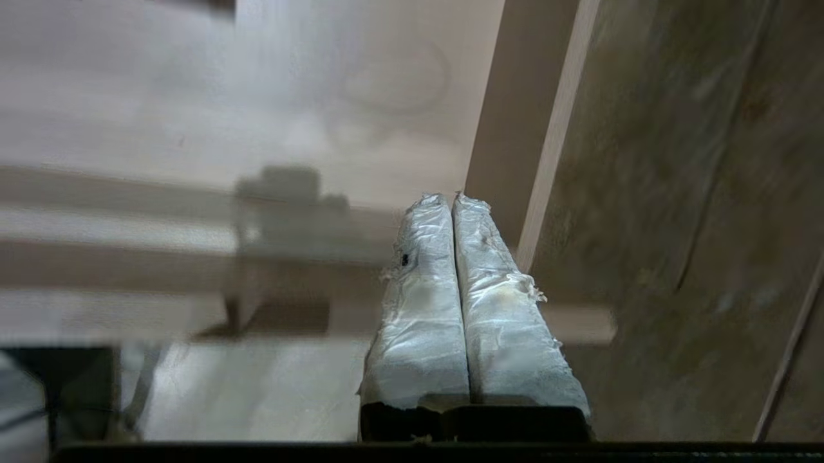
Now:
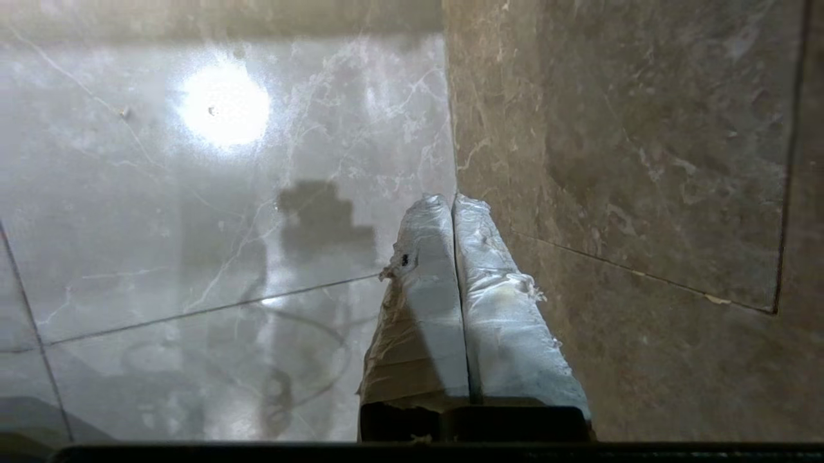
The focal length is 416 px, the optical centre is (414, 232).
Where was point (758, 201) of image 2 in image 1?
[696, 201]
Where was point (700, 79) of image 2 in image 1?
[681, 106]
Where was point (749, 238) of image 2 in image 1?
[683, 229]
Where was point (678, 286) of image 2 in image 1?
[623, 264]
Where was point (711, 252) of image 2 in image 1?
[654, 238]
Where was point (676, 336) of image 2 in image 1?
[612, 305]
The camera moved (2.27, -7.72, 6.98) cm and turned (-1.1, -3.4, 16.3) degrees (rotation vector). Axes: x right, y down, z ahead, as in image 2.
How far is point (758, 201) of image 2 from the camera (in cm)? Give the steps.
In image 1: (696, 201)
Lens distortion: small
Corrected for the turn = (696, 201) rotated by (1.1, 3.4, -16.3) degrees = (712, 106)
Parallax in y = 106 − 201 = -95 px
Pixels from centre = 106 − 232 = -126 px
Depth = (focal length × move down − pixels from centre × move ahead) / parallax = (416 × (-7.72) − (-126) × 6.98) / (-95) = (-3211.52 − (-879.48)) / (-95) = -2332.04 / (-95) = 24.5 cm
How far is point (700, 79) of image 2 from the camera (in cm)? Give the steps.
In image 1: (681, 106)
Lens distortion: small
Corrected for the turn = (681, 106) rotated by (1.1, 3.4, -16.3) degrees = (669, 15)
Parallax in y = 15 − 79 = -64 px
Pixels from centre = 15 − 232 = -217 px
Depth = (focal length × move down − pixels from centre × move ahead) / parallax = (416 × (-7.72) − (-217) × 6.98) / (-64) = (-3211.52 − (-1514.66)) / (-64) = -1696.86 / (-64) = 26.5 cm
